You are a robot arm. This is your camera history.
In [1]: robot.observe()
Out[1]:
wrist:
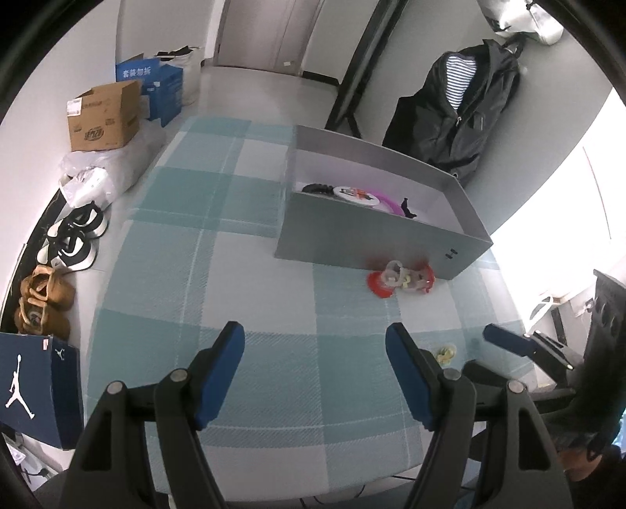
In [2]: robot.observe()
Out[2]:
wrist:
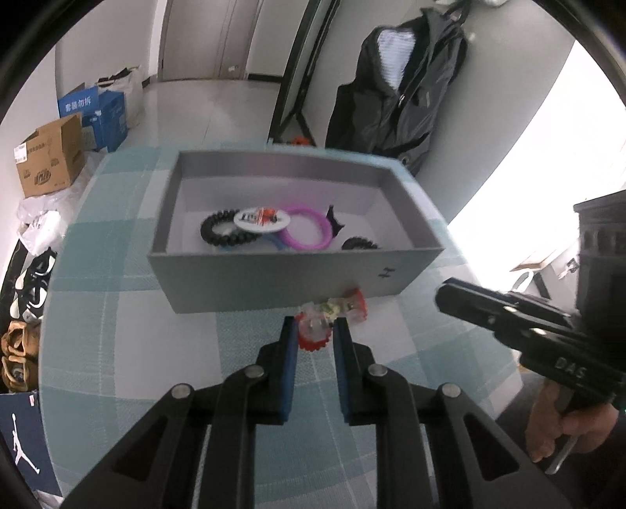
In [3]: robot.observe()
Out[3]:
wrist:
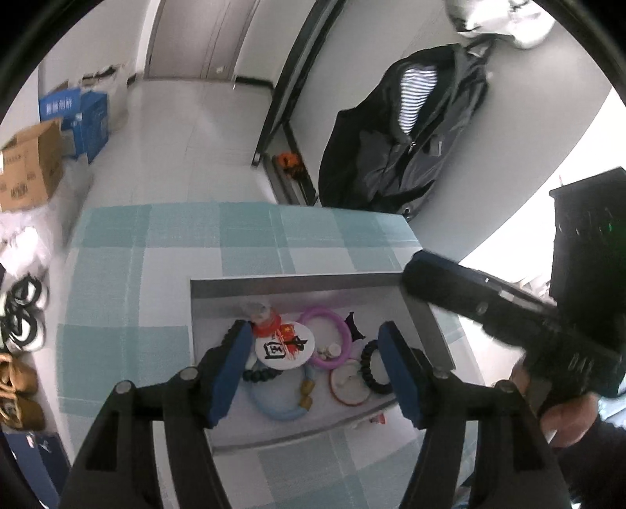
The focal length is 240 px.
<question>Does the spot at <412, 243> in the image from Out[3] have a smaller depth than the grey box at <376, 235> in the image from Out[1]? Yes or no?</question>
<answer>No.</answer>
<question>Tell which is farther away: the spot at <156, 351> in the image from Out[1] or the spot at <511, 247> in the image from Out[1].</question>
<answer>The spot at <511, 247> in the image from Out[1].</answer>
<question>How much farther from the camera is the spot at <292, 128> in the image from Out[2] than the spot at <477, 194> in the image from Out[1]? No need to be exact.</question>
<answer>0.78m.</answer>
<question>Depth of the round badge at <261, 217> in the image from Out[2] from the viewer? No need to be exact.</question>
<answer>0.17m.</answer>
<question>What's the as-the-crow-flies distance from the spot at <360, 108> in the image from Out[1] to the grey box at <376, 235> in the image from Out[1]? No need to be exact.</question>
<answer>1.43m.</answer>
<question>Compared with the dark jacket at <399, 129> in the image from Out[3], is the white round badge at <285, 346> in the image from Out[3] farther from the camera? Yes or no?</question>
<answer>No.</answer>
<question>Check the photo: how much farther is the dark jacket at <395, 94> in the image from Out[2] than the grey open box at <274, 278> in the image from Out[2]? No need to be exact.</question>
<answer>0.20m.</answer>
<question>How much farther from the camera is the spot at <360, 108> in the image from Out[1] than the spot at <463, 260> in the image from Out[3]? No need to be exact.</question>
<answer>0.82m.</answer>
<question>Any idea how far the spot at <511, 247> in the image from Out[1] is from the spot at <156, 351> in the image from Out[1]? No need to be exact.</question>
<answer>0.58m.</answer>
